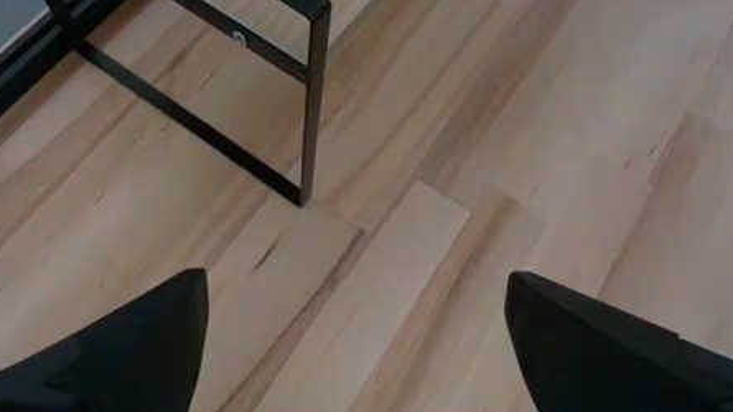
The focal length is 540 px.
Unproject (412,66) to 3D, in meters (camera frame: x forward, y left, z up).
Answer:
(0.390, -0.032, 0.101)

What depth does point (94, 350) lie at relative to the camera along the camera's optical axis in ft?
0.22

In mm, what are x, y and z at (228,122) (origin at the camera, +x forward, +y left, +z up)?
(355, 94, 56)

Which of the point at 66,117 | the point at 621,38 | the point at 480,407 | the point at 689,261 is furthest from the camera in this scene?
the point at 621,38

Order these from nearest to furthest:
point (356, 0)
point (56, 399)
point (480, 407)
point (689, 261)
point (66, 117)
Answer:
point (56, 399)
point (356, 0)
point (480, 407)
point (66, 117)
point (689, 261)

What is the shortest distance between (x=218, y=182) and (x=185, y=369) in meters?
0.26

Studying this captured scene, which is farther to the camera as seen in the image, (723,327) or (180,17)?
(180,17)

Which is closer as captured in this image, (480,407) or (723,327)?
(480,407)

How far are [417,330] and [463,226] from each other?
0.245 ft

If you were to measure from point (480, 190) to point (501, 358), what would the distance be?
0.355ft

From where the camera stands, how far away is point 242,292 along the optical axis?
0.32 m

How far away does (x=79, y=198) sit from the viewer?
323 mm

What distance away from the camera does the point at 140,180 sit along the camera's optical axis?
0.33 m

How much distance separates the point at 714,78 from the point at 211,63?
1.225 ft

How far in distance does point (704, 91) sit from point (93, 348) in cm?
46.2

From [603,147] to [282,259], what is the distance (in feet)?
0.78

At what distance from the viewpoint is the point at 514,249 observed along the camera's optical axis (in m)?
0.35

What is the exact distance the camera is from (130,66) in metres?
0.36

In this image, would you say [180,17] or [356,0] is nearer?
[356,0]

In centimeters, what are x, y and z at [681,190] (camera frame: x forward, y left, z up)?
(38.2, -21.4, 1.1)

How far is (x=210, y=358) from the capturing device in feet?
0.99

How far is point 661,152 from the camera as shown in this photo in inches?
15.41

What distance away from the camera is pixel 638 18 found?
1.422 ft
